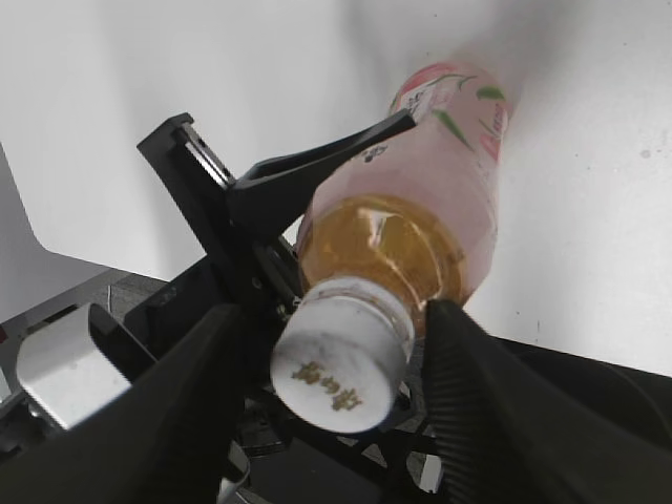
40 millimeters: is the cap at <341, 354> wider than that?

No.

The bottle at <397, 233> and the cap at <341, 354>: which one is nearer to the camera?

The closer one is the cap.

